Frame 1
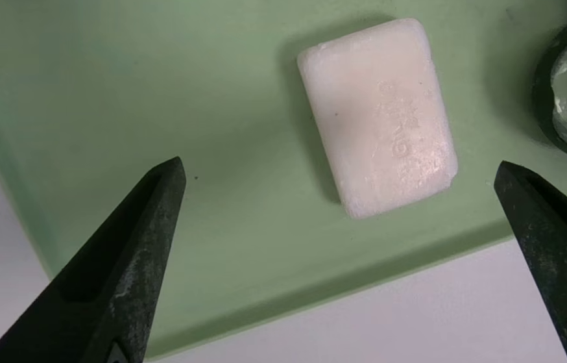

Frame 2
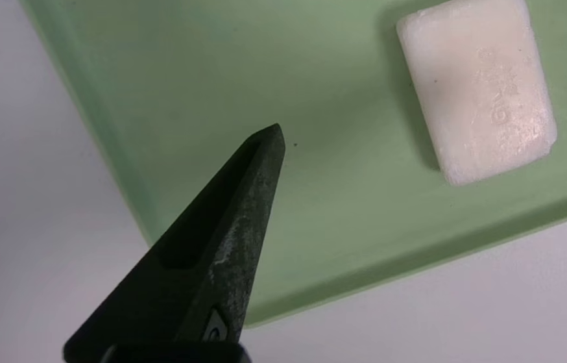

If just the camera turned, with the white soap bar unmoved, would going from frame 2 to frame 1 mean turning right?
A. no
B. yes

B.

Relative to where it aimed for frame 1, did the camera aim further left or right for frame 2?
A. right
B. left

B.

